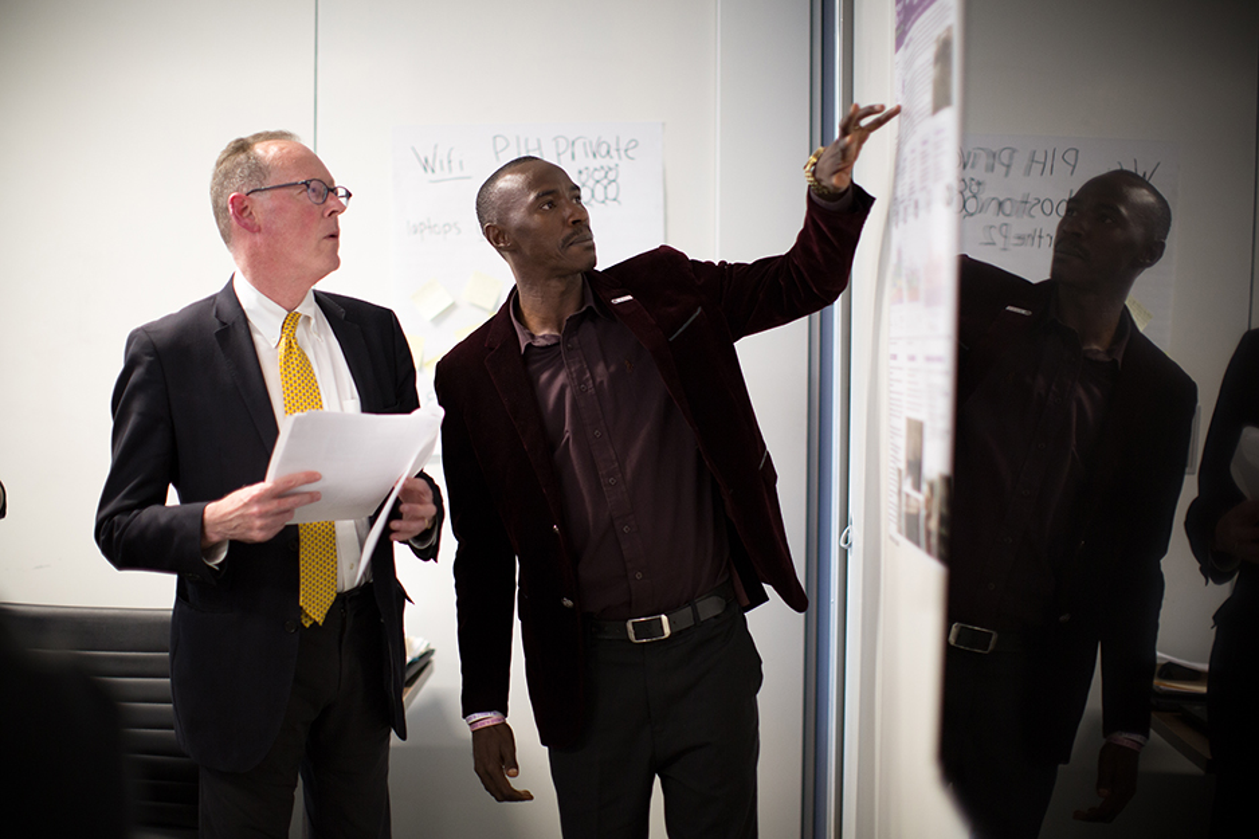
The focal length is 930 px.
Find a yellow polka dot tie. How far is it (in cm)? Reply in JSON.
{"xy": [312, 532], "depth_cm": 153.9}
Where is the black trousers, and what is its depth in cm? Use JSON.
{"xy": [666, 736], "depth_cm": 153.3}
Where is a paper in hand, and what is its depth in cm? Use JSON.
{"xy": [353, 457], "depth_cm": 136.0}
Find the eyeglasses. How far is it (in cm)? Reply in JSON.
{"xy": [313, 191], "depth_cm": 163.1}
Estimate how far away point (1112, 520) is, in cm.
78.0
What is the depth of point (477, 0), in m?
2.303
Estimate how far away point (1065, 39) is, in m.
0.810
